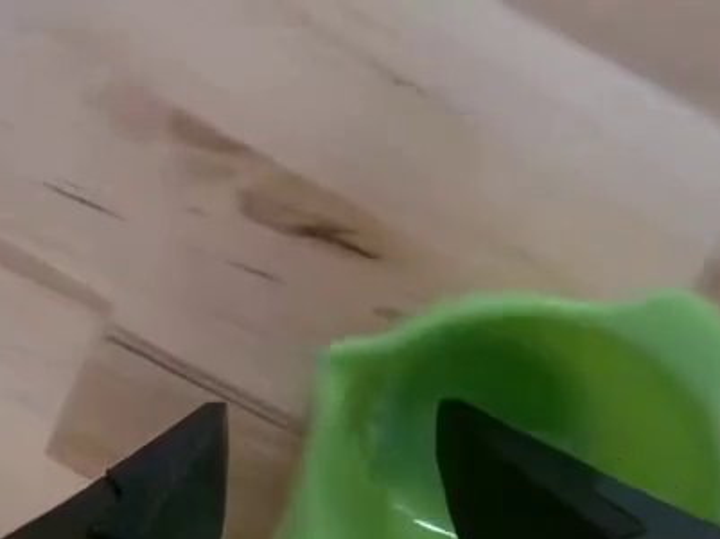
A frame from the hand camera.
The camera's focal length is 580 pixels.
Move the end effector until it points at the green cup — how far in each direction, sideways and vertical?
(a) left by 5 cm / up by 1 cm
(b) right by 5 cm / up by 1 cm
(b)

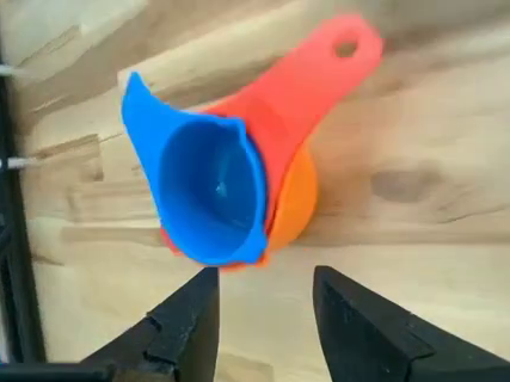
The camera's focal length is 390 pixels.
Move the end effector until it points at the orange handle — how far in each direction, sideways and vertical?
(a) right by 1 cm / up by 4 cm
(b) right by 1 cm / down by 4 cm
(a)

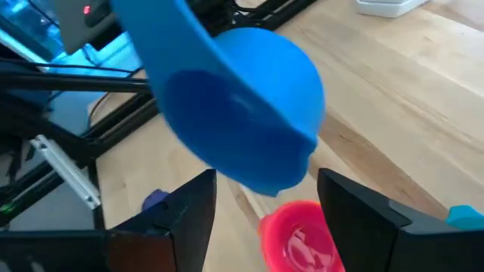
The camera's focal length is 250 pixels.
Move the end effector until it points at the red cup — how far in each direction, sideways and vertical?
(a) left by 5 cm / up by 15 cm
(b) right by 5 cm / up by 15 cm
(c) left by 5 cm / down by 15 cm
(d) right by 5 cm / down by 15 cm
(d)

